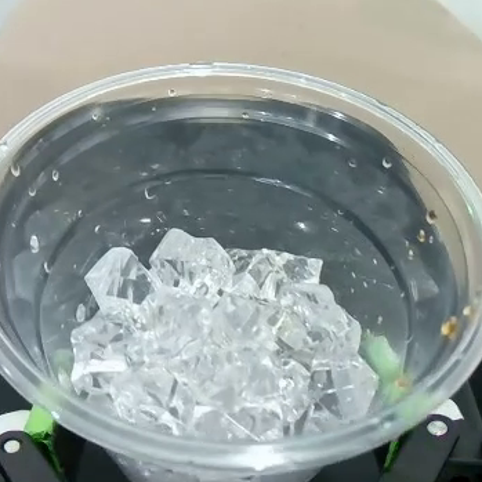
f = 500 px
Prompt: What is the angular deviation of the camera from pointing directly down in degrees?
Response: 44

